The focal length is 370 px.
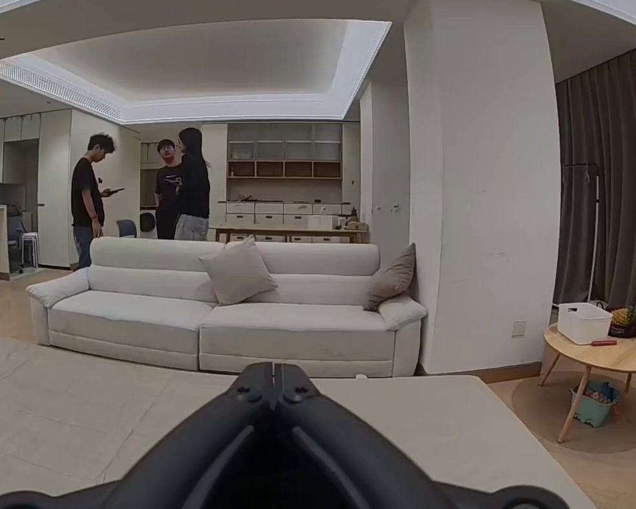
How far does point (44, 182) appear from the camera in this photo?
14.188ft

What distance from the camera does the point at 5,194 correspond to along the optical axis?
4541 millimetres

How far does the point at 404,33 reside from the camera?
228.3cm

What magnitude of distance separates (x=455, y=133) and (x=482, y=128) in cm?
17.1

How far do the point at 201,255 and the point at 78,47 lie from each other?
2.746 meters

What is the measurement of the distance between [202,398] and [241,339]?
1050 mm

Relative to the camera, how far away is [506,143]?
1865 millimetres

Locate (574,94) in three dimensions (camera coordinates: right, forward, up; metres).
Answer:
(2.764, 3.044, 1.553)

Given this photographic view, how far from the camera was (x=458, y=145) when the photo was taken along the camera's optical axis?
186.1cm

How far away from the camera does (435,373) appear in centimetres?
206.1

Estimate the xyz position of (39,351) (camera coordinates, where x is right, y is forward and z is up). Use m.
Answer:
(-1.105, 1.179, -0.432)

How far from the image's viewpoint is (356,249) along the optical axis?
2.751 m

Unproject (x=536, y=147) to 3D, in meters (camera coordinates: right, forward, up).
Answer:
(1.296, 1.873, 0.582)

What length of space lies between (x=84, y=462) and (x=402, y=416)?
85.4cm

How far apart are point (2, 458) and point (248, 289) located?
1.986 metres

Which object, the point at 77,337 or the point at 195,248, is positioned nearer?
the point at 77,337

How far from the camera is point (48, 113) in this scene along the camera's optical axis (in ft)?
13.676

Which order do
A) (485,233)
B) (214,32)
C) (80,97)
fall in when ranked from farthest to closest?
(80,97) → (214,32) → (485,233)

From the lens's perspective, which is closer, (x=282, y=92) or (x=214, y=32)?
(x=214, y=32)

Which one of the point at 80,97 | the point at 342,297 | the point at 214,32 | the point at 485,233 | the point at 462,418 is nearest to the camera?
the point at 462,418

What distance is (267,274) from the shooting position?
2.592 m

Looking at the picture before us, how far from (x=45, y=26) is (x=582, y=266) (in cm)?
514.7

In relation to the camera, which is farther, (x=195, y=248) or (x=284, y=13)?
(x=195, y=248)
